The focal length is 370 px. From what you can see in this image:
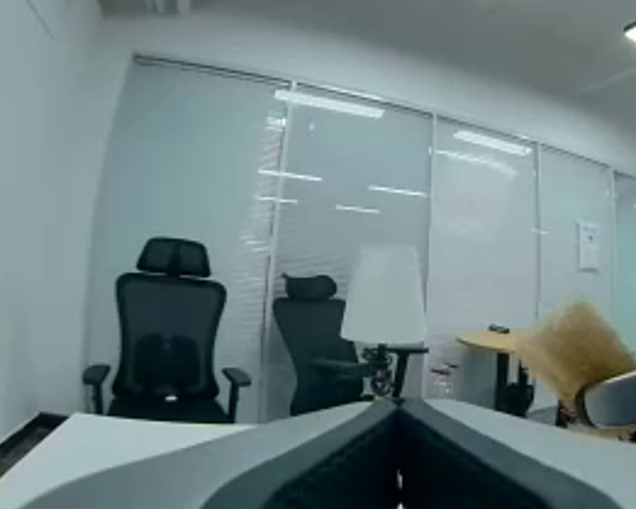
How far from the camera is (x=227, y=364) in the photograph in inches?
90.42

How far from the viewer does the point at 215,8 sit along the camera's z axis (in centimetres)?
232.3

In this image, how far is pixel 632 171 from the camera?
3.092m

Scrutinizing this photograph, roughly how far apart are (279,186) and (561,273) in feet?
8.241

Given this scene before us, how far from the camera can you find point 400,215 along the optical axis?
2.543 meters

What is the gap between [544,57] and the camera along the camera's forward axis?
2889 millimetres

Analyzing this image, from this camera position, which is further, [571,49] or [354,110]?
[571,49]

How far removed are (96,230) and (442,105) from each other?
2586 millimetres

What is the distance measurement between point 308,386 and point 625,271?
11.354ft

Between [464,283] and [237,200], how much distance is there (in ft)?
5.622

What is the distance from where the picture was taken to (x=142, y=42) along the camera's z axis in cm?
221.4

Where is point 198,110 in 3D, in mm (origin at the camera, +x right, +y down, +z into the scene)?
(-803, -923, 2305)

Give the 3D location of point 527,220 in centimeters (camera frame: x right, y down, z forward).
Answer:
(174.8, -27.0, 274.9)

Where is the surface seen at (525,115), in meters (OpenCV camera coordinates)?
(1.829, -1.246, 2.801)

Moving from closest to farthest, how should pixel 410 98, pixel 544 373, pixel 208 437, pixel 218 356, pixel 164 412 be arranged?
1. pixel 544 373
2. pixel 208 437
3. pixel 164 412
4. pixel 218 356
5. pixel 410 98

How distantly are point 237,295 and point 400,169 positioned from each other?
55.92 inches

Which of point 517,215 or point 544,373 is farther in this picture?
point 517,215

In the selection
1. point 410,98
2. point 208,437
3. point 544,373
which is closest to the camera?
point 544,373

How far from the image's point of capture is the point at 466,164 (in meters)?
2.659

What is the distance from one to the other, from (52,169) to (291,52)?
1719mm

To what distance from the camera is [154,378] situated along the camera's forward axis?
1.689 metres

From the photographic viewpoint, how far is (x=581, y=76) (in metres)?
2.987

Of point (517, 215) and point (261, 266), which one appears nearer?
point (261, 266)
